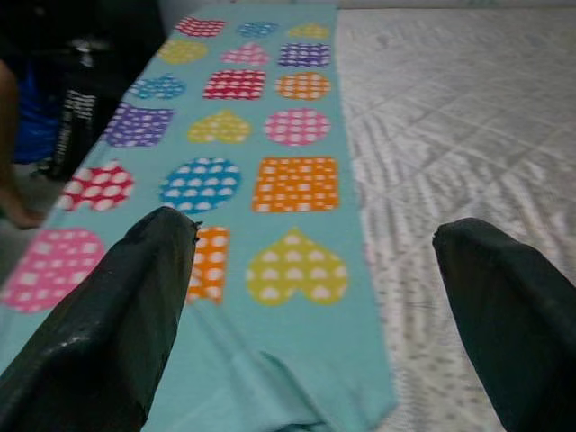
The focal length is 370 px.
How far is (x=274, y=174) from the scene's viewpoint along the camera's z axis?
0.619 meters

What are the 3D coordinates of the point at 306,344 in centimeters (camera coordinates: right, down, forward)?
(2.0, 14.3, 40.0)

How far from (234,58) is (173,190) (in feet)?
1.643

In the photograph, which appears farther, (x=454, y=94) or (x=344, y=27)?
(x=344, y=27)

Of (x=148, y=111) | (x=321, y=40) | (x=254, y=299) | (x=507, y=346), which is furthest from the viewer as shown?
(x=321, y=40)

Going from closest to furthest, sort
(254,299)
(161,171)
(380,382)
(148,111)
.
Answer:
(380,382), (254,299), (161,171), (148,111)

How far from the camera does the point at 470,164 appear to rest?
2.038 ft

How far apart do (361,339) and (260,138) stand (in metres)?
0.428

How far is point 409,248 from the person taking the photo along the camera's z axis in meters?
0.498

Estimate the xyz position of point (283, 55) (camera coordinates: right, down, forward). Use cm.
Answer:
(-1.1, -40.9, 94.6)

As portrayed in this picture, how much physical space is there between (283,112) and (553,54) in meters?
0.721

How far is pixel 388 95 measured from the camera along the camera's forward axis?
31.45 inches

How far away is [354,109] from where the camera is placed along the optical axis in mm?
764

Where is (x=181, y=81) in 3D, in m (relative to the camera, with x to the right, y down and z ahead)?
(-0.251, -0.310, 0.859)

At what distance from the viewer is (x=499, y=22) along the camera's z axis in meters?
1.092

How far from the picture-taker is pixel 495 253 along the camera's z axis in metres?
0.076

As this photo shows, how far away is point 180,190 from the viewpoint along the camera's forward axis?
59.8 cm

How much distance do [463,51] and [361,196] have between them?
2.099 feet

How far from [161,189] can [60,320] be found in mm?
573

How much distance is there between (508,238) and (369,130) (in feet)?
2.159

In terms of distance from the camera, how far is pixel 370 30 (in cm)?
107.3

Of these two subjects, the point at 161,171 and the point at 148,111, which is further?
the point at 148,111

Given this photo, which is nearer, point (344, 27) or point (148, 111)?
point (148, 111)
